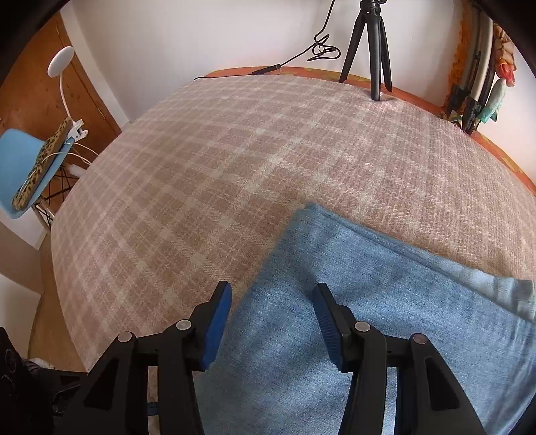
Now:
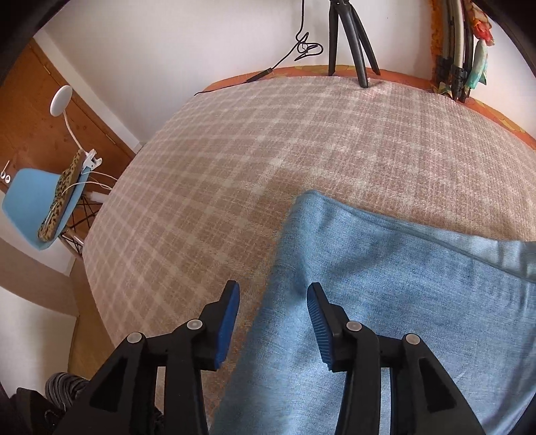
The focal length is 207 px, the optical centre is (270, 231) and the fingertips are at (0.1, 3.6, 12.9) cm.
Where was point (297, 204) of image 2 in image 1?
[294, 212]
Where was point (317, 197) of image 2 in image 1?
[316, 213]
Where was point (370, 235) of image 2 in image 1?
[374, 257]
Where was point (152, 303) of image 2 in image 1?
[114, 301]
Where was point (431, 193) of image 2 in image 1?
[436, 219]
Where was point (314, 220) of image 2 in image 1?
[310, 238]
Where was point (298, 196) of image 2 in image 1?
[297, 203]
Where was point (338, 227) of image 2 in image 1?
[338, 247]
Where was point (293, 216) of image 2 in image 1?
[288, 227]
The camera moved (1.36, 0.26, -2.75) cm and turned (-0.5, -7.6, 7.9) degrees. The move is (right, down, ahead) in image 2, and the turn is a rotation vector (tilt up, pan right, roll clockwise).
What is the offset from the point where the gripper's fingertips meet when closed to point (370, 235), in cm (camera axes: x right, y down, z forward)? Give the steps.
Same point in image 1: (374, 257)
Lens distortion: large, but it has little effect on this depth
Without the rotation = (374, 257) rotated by (0.5, 7.6, -7.9) degrees = (414, 240)
Disparity in x = 414 - 370 = 44 px
Pixels from centre = 414 - 270 = 144 px
Depth = (focal length * move right - pixels from centre * move ahead) / disparity = (207 * 1.36 - 144 * (-2.75)) / 44 = (281.52 - (-396)) / 44 = 677.52 / 44 = 15.4 cm
Right of the camera ~ 8.1 cm
Down from the camera ~ 0.3 cm
From the fingertips = (right, down, depth) - fingertips = (8.1, 0.3, 15.4) - (0.1, 3.6, 12.9) = (8.0, -3.3, 2.5) cm
Between the fingers? no
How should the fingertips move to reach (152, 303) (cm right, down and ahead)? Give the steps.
Same point in image 1: (114, 301)
Lens distortion: too large to triangulate
Estimated depth ~ 19.5 cm
Right of the camera ~ -13.1 cm
Down from the camera ~ 8.1 cm
From the fingertips = (right, down, depth) - fingertips = (-13.1, 8.1, 19.5) - (0.1, 3.6, 12.9) = (-13.2, 4.5, 6.6) cm
Between the fingers? no
